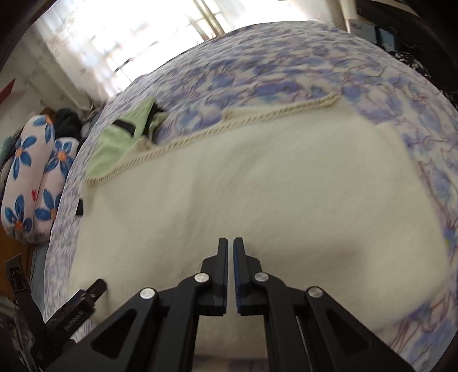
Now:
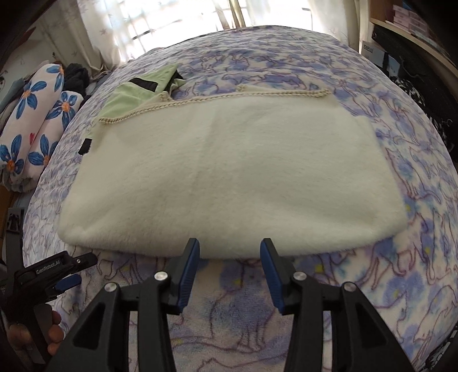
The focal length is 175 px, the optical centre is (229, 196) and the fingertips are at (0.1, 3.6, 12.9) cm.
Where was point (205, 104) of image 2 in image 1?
[185, 151]
